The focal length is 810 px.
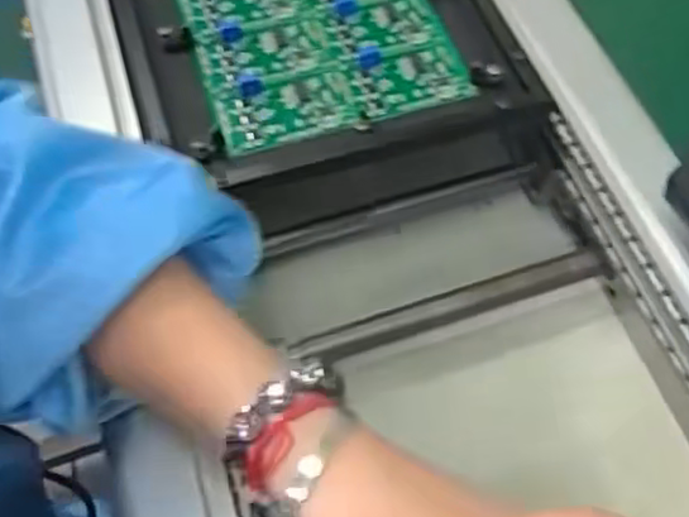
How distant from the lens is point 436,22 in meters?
0.553

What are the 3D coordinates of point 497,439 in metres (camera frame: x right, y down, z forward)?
(0.096, 0.114, 0.500)

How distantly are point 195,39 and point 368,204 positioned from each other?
150mm

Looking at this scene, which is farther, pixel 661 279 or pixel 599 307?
pixel 599 307

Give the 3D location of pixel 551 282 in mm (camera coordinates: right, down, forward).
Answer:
(134, 16, 512)

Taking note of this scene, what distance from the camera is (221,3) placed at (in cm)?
57.1

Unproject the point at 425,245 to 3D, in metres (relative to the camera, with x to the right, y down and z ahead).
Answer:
(0.059, -0.009, 0.578)

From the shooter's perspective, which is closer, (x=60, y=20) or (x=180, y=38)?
(x=180, y=38)

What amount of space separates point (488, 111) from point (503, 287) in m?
0.111

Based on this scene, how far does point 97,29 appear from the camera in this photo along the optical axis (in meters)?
0.626

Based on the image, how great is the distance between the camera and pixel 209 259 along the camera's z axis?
376 millimetres

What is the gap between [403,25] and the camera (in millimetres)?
551

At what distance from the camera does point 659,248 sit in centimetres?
42.1

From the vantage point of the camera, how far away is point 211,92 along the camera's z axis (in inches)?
20.80

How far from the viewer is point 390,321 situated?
50.9 centimetres

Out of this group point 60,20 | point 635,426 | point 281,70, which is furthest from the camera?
point 60,20

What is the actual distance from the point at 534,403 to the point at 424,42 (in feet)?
0.812

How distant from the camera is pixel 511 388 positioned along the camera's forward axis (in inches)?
20.01

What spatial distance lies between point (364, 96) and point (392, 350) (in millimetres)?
164

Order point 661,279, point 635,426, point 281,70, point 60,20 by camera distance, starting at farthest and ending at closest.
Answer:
point 60,20 → point 281,70 → point 635,426 → point 661,279

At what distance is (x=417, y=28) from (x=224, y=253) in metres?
0.249

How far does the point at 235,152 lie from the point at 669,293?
26.0 cm

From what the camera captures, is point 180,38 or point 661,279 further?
point 180,38
